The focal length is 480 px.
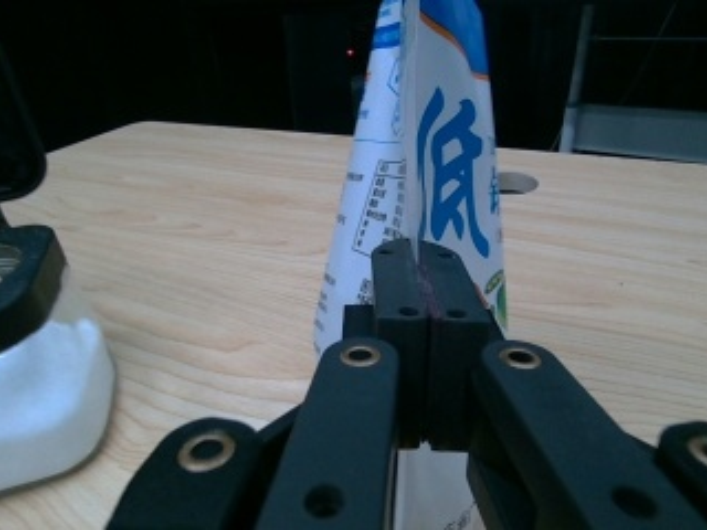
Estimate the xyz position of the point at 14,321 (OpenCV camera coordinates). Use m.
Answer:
(-0.112, 0.019, 0.162)

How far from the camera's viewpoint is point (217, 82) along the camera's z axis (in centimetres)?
152.3

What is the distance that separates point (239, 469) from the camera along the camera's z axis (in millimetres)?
55

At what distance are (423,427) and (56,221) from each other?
1.437 feet

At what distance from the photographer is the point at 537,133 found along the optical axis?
1.637 meters

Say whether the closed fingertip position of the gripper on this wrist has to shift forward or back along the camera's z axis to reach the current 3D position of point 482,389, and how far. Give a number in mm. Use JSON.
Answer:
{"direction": "back", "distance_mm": 40}

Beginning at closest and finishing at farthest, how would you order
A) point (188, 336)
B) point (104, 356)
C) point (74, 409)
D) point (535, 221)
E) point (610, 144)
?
point (74, 409)
point (104, 356)
point (188, 336)
point (535, 221)
point (610, 144)

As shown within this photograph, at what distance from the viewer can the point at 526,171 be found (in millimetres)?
416

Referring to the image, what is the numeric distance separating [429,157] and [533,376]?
2.62 inches

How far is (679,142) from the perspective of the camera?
1347 mm

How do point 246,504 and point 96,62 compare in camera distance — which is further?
point 96,62

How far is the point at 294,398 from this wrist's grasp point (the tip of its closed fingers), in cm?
12.8

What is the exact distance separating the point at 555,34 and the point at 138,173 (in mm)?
1391

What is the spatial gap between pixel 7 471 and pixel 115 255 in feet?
0.653

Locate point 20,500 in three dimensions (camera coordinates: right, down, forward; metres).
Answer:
(-0.129, 0.091, 0.191)

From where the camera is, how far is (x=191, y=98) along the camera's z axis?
4.884ft

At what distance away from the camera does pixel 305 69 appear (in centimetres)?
148.6

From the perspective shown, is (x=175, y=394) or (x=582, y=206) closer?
(x=175, y=394)

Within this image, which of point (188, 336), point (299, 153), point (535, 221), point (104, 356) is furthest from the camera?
point (299, 153)

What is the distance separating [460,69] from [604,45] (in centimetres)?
154.8

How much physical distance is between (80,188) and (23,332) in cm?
37.5

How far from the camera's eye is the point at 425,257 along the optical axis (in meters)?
0.105

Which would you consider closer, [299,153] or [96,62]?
[299,153]

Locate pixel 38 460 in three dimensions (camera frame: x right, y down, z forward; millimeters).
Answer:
(-120, 75, 187)

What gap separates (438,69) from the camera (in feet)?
0.367

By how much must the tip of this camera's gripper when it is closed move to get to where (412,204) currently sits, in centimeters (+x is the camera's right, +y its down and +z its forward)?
(0.1, -2.1, 0.2)

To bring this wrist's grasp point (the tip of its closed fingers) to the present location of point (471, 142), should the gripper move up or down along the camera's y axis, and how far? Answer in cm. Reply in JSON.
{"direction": "up", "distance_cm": 3.8}
